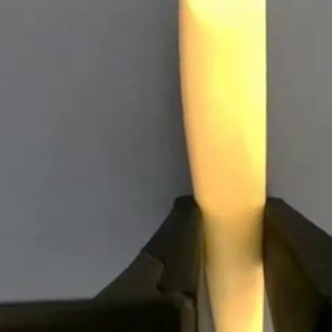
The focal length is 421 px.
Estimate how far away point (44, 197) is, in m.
0.103
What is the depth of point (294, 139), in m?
0.107
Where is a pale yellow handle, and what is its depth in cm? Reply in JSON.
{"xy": [223, 97], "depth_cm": 8.5}
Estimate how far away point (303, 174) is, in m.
0.109
